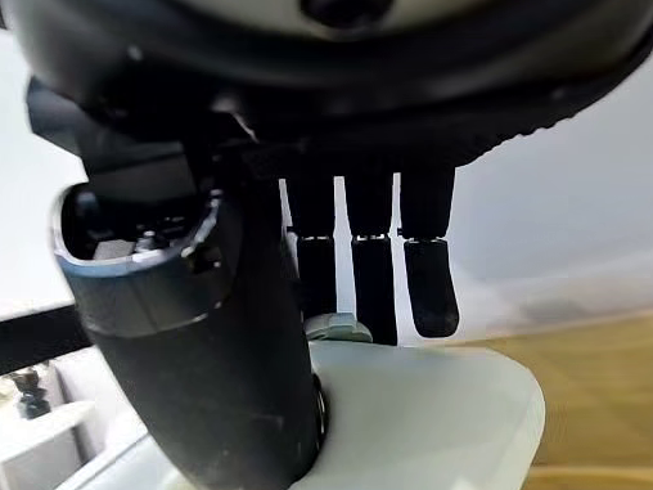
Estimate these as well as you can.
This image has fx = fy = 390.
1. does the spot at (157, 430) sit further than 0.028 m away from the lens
Yes
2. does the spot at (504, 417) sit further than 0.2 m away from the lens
No
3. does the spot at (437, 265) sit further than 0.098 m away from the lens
Yes
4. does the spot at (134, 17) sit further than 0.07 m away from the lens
No
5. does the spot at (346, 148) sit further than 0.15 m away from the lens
No
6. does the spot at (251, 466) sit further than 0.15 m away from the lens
No
